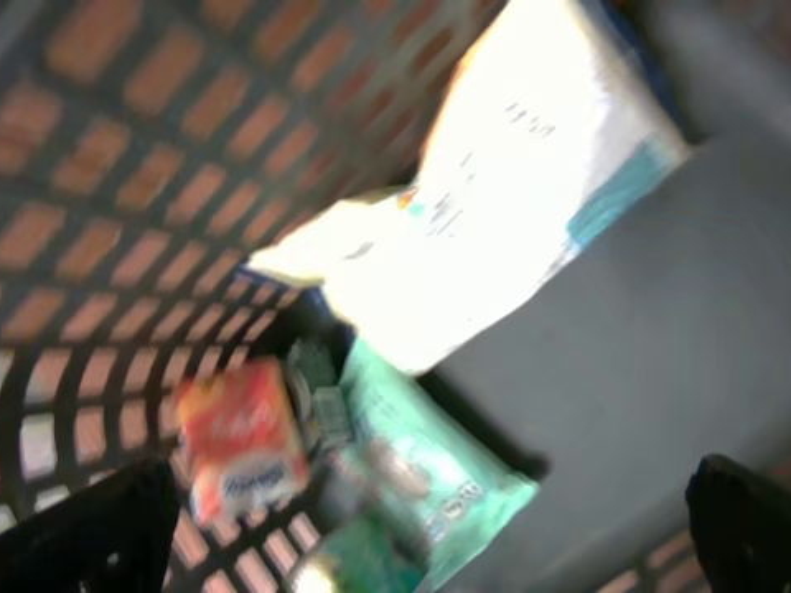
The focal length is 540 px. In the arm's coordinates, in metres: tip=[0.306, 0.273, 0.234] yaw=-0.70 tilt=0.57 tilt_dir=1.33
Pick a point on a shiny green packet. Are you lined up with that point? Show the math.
Shiny green packet: pixel (450, 494)
Spot straight below the gripper: (530, 378)
Error right in the picture ≈ -0.039 m
Error up in the picture ≈ -0.061 m
Picture right, in the arm's axes = (cos(yaw), sin(yaw)) = (cos(-0.70), sin(-0.70)) = (0.765, -0.644)
Picture up, in the arm's axes = (-sin(yaw), cos(yaw)) = (0.644, 0.765)
Move = error right × picture right + error up × picture up = -0.039 × (0.765, -0.644) + (-0.061) × (0.644, 0.765) = (-0.069, -0.022) m
New position = tip + move = (0.306, 0.273) + (-0.069, -0.022) = (0.237, 0.251) m
Distance to move = √((-0.069)² + (-0.022)²) = 0.072 m
Lined up (within 0.02 m)? 0.072 ≥ 0.02, so no
